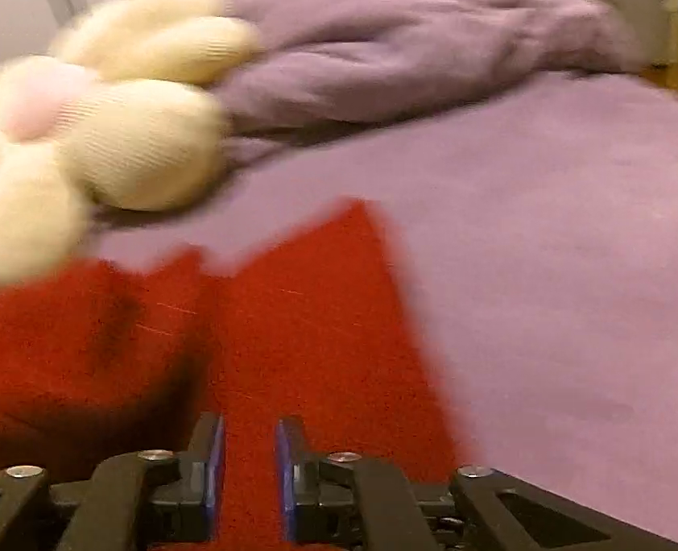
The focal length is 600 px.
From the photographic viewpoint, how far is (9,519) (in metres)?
0.07

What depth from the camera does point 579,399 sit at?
26.4 cm

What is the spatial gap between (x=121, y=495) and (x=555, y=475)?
20.4 centimetres

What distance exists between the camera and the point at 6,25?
1.84 metres

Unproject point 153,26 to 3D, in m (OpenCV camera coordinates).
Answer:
(-0.233, -0.327, 0.711)

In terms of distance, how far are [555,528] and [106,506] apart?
64mm

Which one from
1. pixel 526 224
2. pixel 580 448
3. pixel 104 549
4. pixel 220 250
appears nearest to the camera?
pixel 104 549

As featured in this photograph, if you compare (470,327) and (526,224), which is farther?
(526,224)

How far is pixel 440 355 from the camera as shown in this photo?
318 mm

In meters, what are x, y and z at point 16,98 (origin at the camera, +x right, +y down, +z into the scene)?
(-0.419, -0.240, 0.689)

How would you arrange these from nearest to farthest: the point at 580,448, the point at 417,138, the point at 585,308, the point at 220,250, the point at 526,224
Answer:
the point at 580,448 < the point at 585,308 < the point at 526,224 < the point at 220,250 < the point at 417,138

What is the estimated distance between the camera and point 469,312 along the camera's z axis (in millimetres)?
340

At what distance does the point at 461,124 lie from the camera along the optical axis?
572 millimetres

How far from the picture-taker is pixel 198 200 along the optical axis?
0.61m

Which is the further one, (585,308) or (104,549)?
(585,308)

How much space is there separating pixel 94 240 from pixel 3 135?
220mm

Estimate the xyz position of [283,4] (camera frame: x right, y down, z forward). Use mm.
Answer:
(-64, -357, 736)

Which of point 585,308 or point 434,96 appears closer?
point 585,308

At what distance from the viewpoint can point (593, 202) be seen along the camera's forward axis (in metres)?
0.39

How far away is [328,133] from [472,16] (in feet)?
0.68

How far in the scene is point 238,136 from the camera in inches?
25.20

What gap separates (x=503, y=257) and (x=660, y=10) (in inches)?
79.74

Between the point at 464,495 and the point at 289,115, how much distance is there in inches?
22.86
